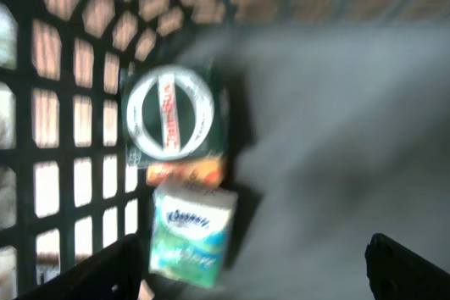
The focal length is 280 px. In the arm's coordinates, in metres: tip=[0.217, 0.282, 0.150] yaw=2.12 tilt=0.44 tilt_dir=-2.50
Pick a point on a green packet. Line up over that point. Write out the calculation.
Green packet: at (194, 211)
Spot straight below the gripper: (258, 192)
Error right in the picture: about -0.041 m
Error up in the picture: about -0.008 m
Picture right, in the arm's axes = (cos(yaw), sin(yaw)) = (cos(2.12), sin(2.12)) = (-0.522, 0.853)
Picture up, in the arm's axes = (-sin(yaw), cos(yaw)) = (-0.853, -0.522)
Move = error right * picture right + error up * picture up = -0.041 * (-0.522, 0.853) + (-0.008) * (-0.853, -0.522) = (0.028, -0.031) m
Target = tip + move = (0.217, 0.282) + (0.028, -0.031) = (0.245, 0.251) m
Distance to move = sqrt(0.028^2 + (-0.031)^2) = 0.042 m
Lined up before moving (within 0.02 m)? 0.042 >= 0.02, so no
